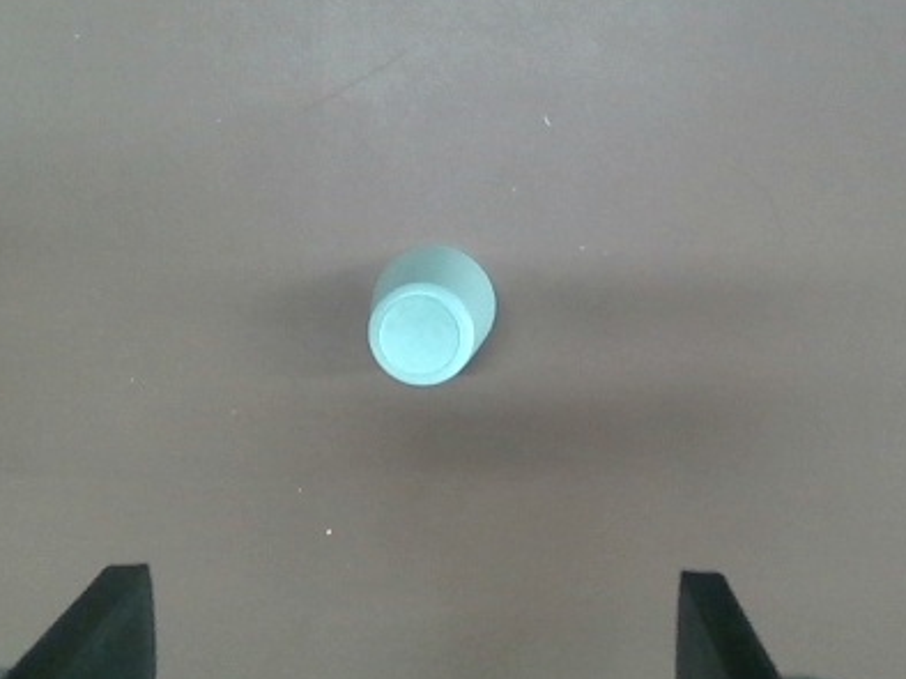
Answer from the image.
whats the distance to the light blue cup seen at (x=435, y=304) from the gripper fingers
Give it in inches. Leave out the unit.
12.1
